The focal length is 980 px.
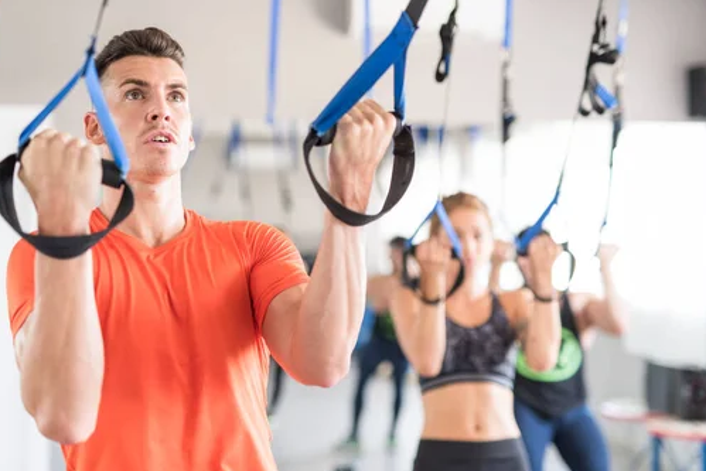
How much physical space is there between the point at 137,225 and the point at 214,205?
11.1ft

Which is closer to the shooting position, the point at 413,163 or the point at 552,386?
the point at 413,163

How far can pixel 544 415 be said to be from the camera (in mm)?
3956

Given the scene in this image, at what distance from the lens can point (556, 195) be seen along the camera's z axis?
2588 millimetres

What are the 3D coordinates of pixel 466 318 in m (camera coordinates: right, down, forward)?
(0.37, 0.27, 3.20)

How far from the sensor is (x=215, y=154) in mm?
4848

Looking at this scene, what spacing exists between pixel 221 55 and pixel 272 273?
311cm

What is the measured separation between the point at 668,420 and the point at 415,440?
1.60m

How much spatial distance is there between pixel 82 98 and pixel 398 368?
2265 mm

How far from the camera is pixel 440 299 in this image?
2973mm

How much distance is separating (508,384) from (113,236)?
188cm

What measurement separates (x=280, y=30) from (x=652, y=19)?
1.86 meters

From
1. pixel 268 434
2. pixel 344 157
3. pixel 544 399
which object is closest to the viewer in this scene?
pixel 344 157

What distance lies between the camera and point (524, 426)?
13.0ft

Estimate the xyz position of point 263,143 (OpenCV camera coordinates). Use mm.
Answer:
(-430, -443, 4737)

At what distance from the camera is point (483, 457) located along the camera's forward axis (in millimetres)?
2999

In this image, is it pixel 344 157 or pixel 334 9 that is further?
pixel 334 9

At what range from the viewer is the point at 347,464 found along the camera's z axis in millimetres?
5289

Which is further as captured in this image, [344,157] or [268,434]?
[268,434]

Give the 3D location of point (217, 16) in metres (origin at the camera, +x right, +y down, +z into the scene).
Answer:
(-0.63, -1.01, 4.52)

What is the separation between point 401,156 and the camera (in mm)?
1330

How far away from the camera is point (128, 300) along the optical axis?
150 centimetres

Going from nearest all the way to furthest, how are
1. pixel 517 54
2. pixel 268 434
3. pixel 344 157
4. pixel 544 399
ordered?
pixel 344 157 < pixel 268 434 < pixel 544 399 < pixel 517 54
